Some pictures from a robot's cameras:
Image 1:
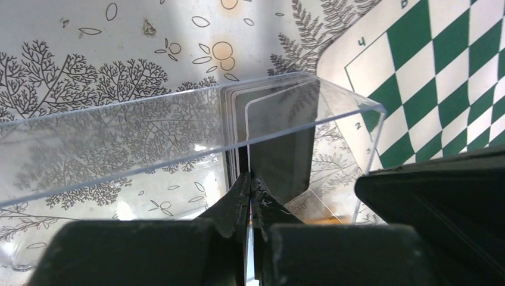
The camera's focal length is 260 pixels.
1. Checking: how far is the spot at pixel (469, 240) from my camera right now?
roughly 9.6 cm
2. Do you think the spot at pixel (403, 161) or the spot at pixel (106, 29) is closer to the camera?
the spot at pixel (106, 29)
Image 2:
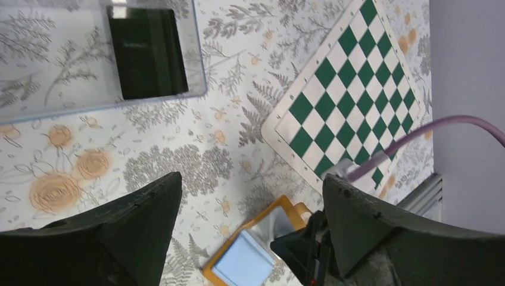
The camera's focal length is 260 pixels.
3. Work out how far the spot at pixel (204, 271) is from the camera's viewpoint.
roughly 34.5 cm
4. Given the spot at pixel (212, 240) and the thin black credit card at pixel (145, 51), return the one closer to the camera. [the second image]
the thin black credit card at pixel (145, 51)
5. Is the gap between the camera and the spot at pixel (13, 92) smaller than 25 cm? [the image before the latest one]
yes
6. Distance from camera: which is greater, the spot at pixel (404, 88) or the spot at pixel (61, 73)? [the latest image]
the spot at pixel (404, 88)
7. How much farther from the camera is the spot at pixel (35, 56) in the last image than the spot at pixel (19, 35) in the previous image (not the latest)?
12.2 cm
